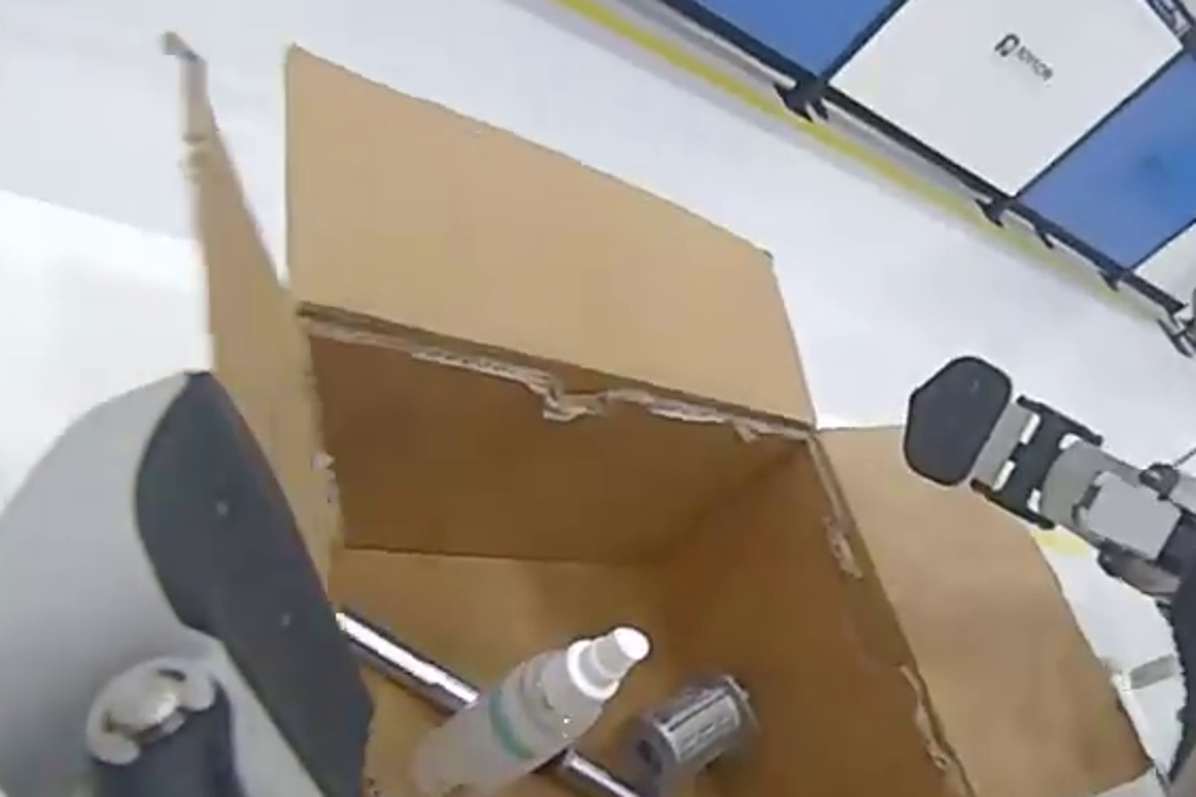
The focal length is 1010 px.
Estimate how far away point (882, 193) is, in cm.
347.8
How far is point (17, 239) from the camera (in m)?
0.48
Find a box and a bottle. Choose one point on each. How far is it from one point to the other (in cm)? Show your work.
Box: pixel (550, 233), depth ≈ 47.7 cm
Bottle: pixel (527, 717), depth ≈ 41.1 cm
Gap across the image ≈ 20.9 cm
Depth gap = 47.7 - 41.1 = 6.6 cm
Distance = sqrt(gap across the image^2 + depth gap^2) = sqrt(20.9^2 + 6.6^2) = 21.9 cm
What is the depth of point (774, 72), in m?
3.20
